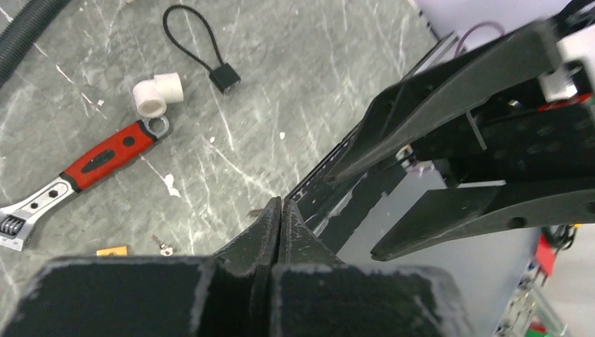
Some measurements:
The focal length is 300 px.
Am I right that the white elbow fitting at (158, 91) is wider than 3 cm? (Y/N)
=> Y
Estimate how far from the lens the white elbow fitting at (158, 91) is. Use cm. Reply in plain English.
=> Maybe 37.0 cm.
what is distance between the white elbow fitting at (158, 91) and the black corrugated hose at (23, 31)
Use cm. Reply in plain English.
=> The distance is about 15.3 cm.
